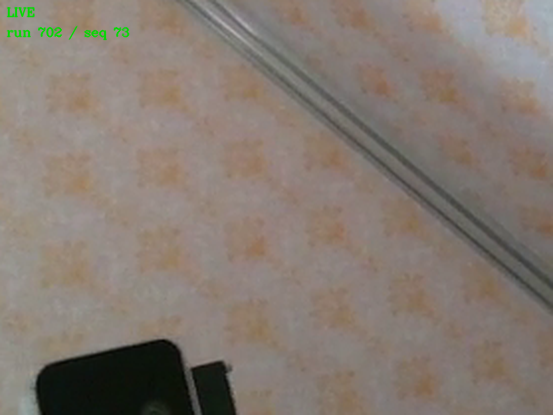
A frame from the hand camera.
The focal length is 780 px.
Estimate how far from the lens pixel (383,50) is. 31.7 inches.
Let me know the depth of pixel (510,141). 30.7 inches.
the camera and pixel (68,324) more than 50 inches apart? No.
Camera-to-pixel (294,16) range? 34.0 inches.
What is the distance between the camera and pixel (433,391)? 34.0 inches.
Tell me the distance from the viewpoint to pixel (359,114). 36.1 inches.
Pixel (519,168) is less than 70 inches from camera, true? Yes.
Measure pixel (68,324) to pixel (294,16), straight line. 15.8 inches.
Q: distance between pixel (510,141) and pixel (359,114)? 7.9 inches.
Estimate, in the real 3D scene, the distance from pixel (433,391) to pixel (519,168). 10.7 inches.
